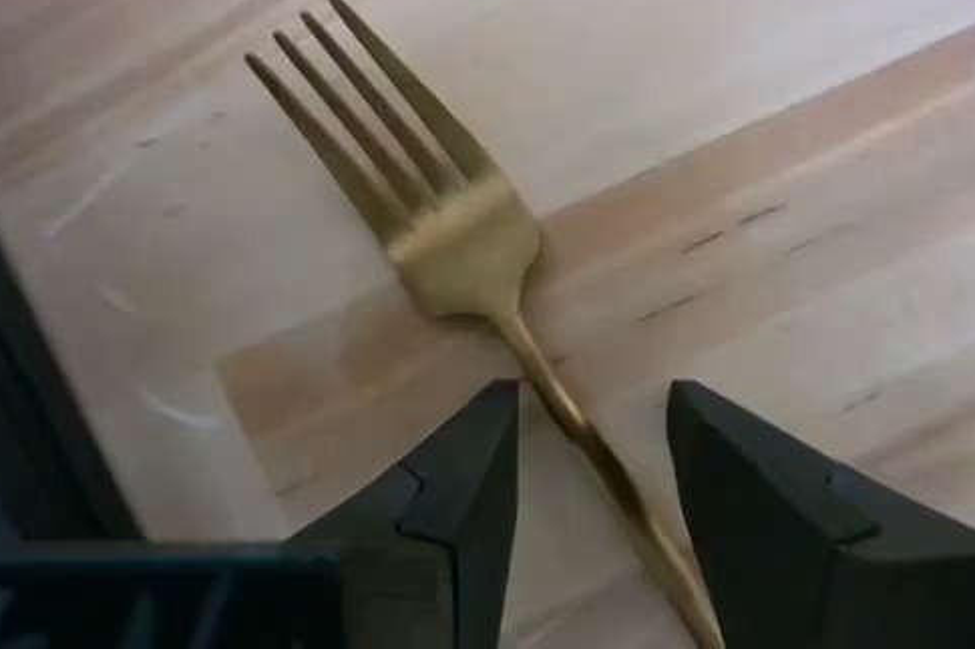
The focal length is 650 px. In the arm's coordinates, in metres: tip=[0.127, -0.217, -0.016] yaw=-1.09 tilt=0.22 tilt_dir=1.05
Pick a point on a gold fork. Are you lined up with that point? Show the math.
Gold fork: at (417, 187)
Going straight down, the gripper lands at: (598, 407)
Offset right in the picture ≈ -0.029 m
Offset up in the picture ≈ 0.037 m
Picture right, in the arm's axes = (cos(yaw), sin(yaw)) = (cos(-1.09), sin(-1.09)) = (0.462, -0.887)
Picture up, in the arm's axes = (-sin(yaw), cos(yaw)) = (0.887, 0.462)
Move = offset right * picture right + offset up * picture up = -0.029 * (0.462, -0.887) + 0.037 * (0.887, 0.462) = (0.019, 0.043) m
Goal = tip + move = (0.127, -0.217) + (0.019, 0.043) = (0.146, -0.174) m
Length of the move = sqrt(0.019^2 + 0.043^2) = 0.047 m
Lined up (within 0.02 m)? 0.047 >= 0.02, so no
